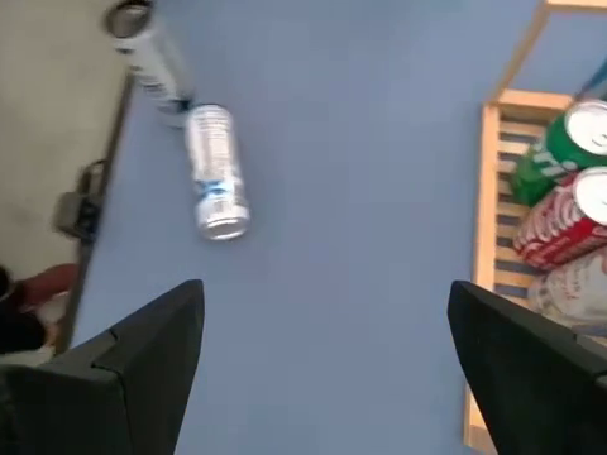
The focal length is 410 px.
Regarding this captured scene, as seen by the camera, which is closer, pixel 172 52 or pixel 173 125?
pixel 172 52

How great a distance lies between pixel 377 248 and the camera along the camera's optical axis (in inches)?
18.40

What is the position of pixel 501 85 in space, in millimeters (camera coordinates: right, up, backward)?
(225, 162, -470)

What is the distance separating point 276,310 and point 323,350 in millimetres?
66

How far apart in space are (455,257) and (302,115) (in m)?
0.26

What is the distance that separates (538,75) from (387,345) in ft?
1.31

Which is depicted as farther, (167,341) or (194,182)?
(194,182)

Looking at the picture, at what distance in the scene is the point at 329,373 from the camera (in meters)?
0.42

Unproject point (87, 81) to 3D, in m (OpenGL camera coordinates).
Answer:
(-0.865, 0.586, -1.618)

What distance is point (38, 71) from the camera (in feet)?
5.44

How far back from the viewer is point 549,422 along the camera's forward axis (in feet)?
0.23

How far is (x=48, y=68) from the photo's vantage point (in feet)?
5.44

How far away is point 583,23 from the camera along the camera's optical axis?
0.56m

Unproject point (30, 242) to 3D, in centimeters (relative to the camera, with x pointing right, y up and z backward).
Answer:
(-95.3, -5.1, -139.9)

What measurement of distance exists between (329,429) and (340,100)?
1.286ft

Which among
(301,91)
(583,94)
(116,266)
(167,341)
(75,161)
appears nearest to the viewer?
(167,341)

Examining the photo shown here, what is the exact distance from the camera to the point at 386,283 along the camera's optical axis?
0.45 meters

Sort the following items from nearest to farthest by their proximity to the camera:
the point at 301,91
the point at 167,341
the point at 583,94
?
the point at 167,341 < the point at 583,94 < the point at 301,91

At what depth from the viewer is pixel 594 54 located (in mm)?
538

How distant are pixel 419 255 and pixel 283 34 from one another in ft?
1.21

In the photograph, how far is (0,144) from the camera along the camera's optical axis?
5.061 ft

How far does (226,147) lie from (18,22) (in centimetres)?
192.7

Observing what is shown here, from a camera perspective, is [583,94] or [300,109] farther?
[300,109]
